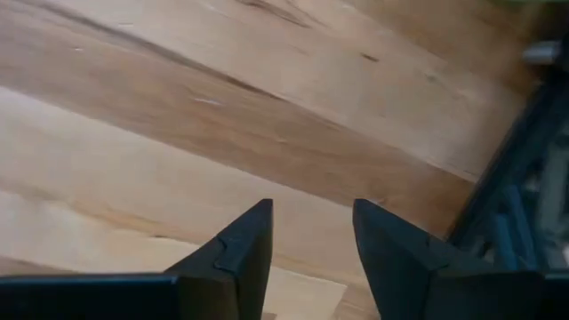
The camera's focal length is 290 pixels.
sensor-to-spot at (509,14) distance - 6 in
the spot at (18,203) camera range - 6 in
camera range to the spot at (388,174) - 7 in
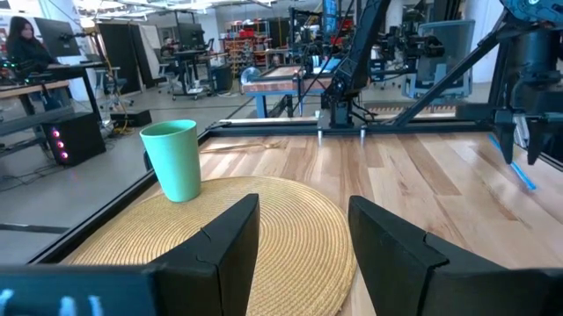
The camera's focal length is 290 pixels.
sensor-to-spot at (83,184) distance - 100 in
the spot at (429,161) camera range - 22 in
camera range to the spot at (289,72) - 78 in
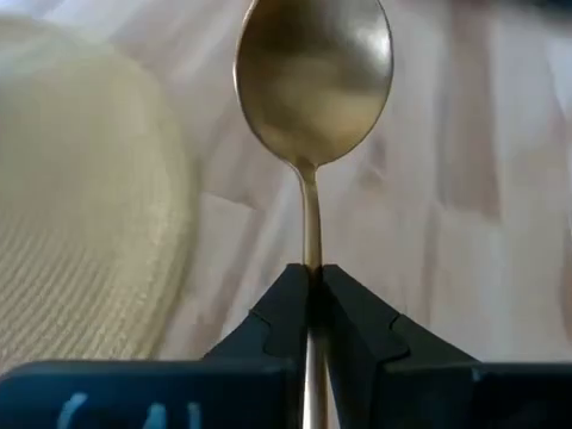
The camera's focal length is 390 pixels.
sensor-to-spot at (390,134) distance - 10 in
the spot at (196,100) camera range - 10 in
camera range to the spot at (200,266) - 8 in
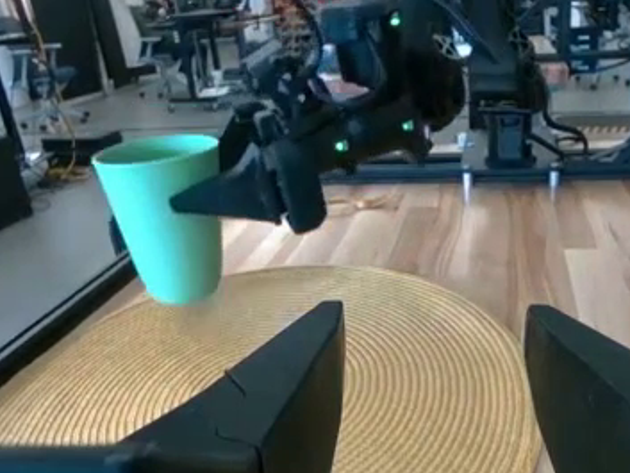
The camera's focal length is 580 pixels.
sensor-to-spot at (63,202) distance - 145 in
the spot at (418,193) camera range - 28 in
camera range to the spot at (174,348) - 18 in
